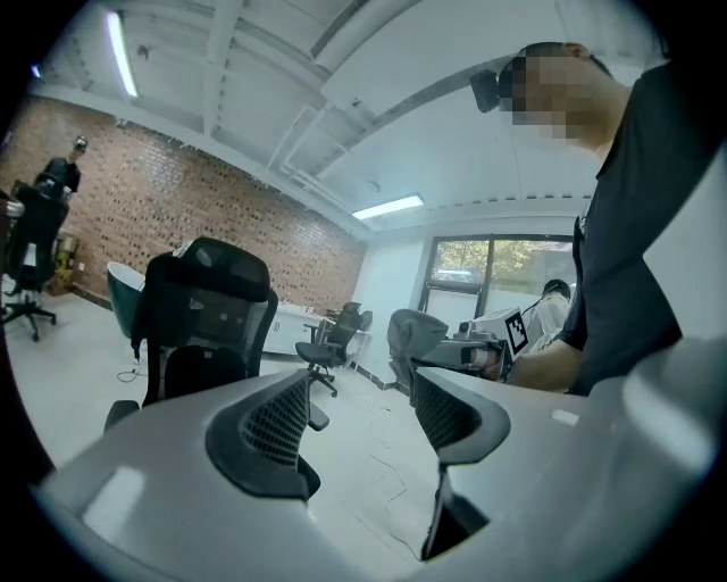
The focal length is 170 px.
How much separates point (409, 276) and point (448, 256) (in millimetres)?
752

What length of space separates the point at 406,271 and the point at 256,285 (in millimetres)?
2452

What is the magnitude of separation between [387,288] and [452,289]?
1059 millimetres

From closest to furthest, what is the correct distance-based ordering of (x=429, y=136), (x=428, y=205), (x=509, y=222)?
(x=429, y=136) → (x=509, y=222) → (x=428, y=205)

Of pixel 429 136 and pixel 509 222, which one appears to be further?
pixel 509 222

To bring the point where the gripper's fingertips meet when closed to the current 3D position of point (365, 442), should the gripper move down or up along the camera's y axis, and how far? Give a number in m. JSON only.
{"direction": "down", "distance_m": 1.321}

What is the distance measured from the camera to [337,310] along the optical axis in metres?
3.33

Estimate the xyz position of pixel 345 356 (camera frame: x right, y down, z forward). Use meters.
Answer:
(-0.222, 0.814, 1.979)

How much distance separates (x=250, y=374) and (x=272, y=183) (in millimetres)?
2727

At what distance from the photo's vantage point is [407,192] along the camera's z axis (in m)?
2.36

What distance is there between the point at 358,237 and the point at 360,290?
3.660 feet

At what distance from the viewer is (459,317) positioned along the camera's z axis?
90.13 inches

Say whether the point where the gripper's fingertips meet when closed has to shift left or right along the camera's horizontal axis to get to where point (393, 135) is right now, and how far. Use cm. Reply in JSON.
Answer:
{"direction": "right", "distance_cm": 30.4}

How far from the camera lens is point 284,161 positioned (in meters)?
1.87

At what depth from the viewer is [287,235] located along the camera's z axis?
2556 mm

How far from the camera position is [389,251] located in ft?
10.37

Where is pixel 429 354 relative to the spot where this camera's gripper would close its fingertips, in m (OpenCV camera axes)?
(0.065, 0.019, 0.067)

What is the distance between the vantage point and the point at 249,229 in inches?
84.68

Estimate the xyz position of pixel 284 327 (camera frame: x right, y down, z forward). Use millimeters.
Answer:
(-1123, 552, 2259)

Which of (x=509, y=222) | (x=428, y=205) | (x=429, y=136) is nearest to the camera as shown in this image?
(x=429, y=136)

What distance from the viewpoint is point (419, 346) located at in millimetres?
181

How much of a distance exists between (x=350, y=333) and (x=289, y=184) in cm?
245.6

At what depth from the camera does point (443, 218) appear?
2432 millimetres

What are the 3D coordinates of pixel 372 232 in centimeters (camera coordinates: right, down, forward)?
(16.3, -120.5, 355.9)

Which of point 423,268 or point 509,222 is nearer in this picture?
point 509,222

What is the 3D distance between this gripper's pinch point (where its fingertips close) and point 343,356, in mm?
2000

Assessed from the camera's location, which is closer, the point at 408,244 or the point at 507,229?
the point at 507,229
